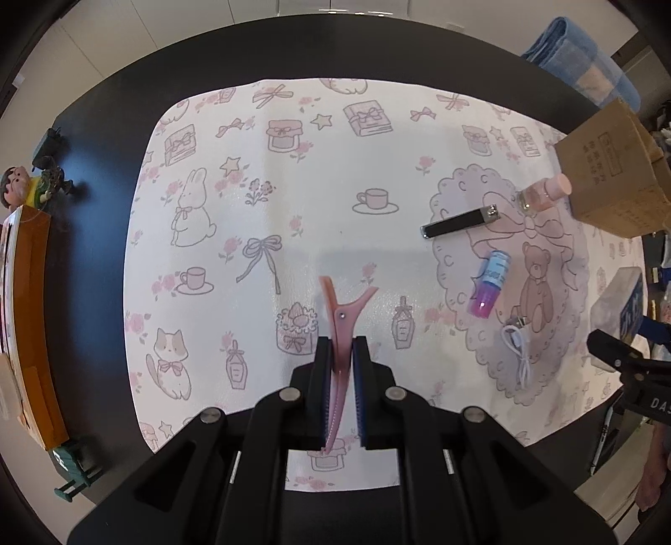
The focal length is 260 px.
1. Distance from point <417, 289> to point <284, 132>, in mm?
About 168 mm
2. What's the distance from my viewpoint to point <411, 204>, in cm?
About 19.1 cm
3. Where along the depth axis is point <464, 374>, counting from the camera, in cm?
About 18.2 cm
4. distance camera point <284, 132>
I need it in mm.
About 189 mm
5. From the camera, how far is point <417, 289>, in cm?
About 18.6 cm
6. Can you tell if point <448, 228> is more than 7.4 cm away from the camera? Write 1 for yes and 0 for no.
1
